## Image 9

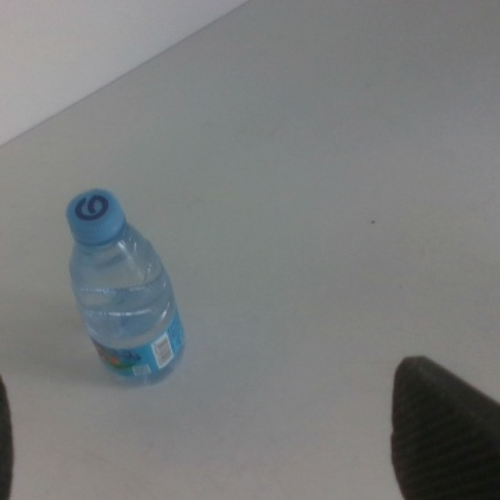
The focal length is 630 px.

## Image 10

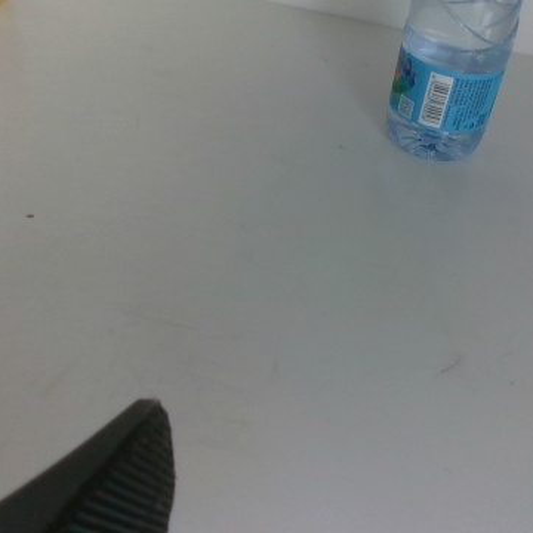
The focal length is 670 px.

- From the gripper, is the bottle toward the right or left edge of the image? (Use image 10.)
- right
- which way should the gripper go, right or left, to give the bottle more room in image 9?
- right
